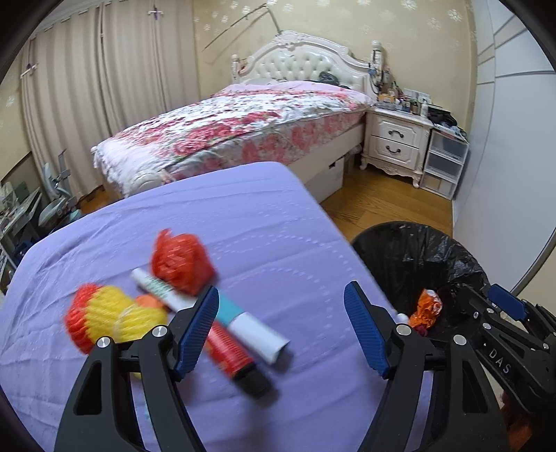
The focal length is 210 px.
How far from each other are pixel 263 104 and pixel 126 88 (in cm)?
219.2

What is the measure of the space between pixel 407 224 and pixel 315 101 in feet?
3.398

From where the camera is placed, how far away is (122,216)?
296mm

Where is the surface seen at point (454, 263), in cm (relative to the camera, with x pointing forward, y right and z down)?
(29.0, 31.4, 5.3)

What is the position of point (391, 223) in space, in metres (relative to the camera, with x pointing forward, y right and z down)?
(0.349, 0.199, -0.019)

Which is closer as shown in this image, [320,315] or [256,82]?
[320,315]

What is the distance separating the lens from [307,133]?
2.987ft

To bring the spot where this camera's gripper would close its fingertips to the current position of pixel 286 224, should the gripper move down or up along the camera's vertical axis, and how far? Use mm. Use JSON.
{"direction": "up", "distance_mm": 46}

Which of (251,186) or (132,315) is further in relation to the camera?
(251,186)

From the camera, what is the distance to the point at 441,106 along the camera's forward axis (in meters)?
1.219

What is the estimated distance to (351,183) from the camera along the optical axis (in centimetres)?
153.4

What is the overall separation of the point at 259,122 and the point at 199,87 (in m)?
2.701

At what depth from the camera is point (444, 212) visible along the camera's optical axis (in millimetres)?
1235

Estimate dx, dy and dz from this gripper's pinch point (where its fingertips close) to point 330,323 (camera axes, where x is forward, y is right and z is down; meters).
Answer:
(0.025, 0.039, 0.036)

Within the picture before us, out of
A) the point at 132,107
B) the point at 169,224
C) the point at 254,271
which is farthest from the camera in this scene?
the point at 132,107

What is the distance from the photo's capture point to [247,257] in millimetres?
214

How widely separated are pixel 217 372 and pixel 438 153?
181.5 centimetres

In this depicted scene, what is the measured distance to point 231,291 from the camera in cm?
18.5

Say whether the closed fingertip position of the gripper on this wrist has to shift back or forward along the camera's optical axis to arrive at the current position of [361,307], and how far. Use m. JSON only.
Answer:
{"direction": "back", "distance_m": 0.037}

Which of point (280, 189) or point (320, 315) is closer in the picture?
point (320, 315)

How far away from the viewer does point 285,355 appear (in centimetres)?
13.9

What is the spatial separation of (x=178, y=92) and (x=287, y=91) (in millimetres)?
1808

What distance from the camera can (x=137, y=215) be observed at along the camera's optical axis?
11.54 inches

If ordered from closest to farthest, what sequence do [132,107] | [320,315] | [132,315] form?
1. [132,315]
2. [320,315]
3. [132,107]

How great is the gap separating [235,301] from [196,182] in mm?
257

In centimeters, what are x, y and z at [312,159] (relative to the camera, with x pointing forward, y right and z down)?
(105.0, 16.3, -38.6)

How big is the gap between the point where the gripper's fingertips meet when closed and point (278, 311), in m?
0.047
